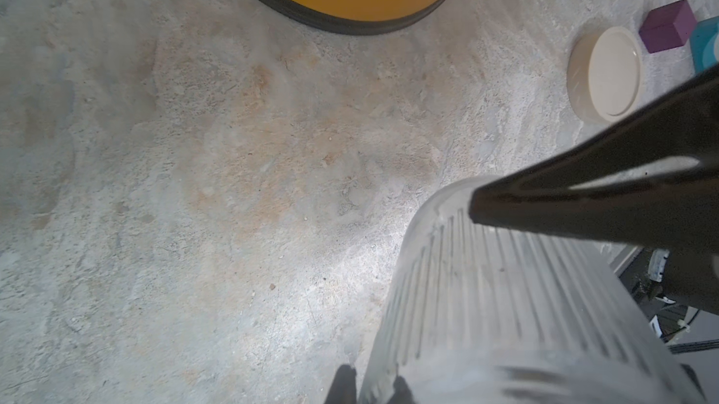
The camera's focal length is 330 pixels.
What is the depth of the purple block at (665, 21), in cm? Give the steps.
Physical size ≈ 4.2 cm
Edges: (660, 6), (674, 47)
Size in the image = sqrt((674 - 660)^2 + (47 - 6)^2) = 43 px
Depth = focal length * physical size / size in the image = 330 * 4.2 / 43 = 32.2 cm
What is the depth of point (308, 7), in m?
0.191
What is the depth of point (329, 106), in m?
0.213
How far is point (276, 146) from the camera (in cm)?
20.3
